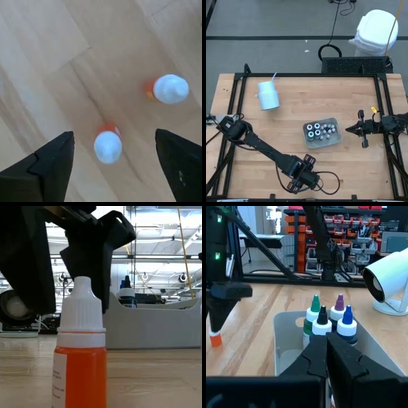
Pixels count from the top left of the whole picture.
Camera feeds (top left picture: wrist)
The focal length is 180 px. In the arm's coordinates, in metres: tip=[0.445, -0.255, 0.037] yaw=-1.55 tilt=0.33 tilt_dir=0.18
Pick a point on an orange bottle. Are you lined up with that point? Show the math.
Orange bottle: at (107, 145)
Spot straight below the gripper: (113, 134)
Offset right in the picture: about -0.003 m
Offset up in the picture: about -0.006 m
Picture right, in the arm's axes = (cos(yaw), sin(yaw)) = (cos(-1.55), sin(-1.55)) = (0.021, -1.000)
Picture up, in the arm's axes = (-sin(yaw), cos(yaw)) = (1.000, 0.021)
Move = offset right * picture right + offset up * picture up = -0.003 * (0.021, -1.000) + (-0.006) * (1.000, 0.021) = (-0.006, 0.003) m
Goal = tip + move = (0.445, -0.255) + (-0.006, 0.003) = (0.439, -0.252) m
Length of the move = sqrt((-0.006)^2 + 0.003^2) = 0.007 m
Lined up (within 0.02 m)? 0.007 < 0.02, so yes
